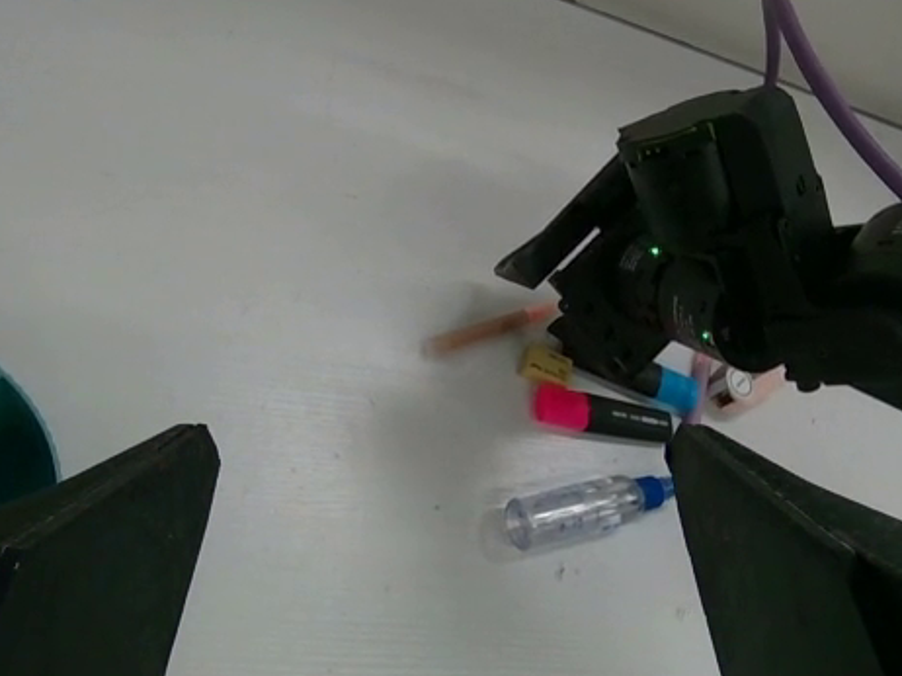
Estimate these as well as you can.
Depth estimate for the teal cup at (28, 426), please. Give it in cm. About 31 centimeters
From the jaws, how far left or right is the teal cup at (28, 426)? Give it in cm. Left by 17 centimeters
